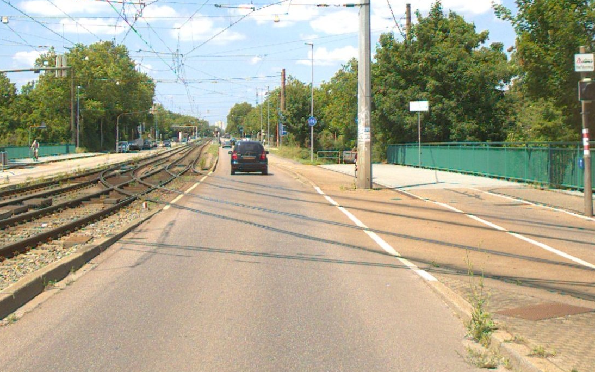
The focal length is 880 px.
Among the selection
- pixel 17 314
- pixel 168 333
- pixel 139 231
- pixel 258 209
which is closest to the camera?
pixel 168 333

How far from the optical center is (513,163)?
3080cm

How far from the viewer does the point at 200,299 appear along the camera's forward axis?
334 inches

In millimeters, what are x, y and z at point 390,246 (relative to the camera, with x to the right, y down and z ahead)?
(1387, 863, 13260)

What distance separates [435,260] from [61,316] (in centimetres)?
545

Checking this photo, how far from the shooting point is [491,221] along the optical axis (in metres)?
17.0

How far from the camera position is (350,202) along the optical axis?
21.9 meters

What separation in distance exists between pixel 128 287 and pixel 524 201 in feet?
47.4

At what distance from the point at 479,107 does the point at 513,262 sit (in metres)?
50.0

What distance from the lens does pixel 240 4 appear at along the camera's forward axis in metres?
27.1

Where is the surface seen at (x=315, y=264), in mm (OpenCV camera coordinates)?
(234, 963, 11402)

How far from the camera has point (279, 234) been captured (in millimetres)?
14864

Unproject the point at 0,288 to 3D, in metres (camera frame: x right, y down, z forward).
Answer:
(-3.01, 0.99, 8.90)

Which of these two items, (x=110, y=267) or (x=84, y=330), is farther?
(x=110, y=267)

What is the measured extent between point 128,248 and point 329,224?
4918mm

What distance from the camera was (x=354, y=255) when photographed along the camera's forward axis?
475 inches

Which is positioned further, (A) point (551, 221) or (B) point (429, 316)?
(A) point (551, 221)

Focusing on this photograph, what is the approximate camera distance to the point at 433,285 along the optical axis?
9.59 metres

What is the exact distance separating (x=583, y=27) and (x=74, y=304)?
19943 mm

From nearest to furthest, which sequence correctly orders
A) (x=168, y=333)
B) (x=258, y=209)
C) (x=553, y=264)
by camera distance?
(x=168, y=333)
(x=553, y=264)
(x=258, y=209)

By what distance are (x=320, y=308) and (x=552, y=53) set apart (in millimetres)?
18004

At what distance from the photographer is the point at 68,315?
7.68 m

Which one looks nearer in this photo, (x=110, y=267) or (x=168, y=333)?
(x=168, y=333)
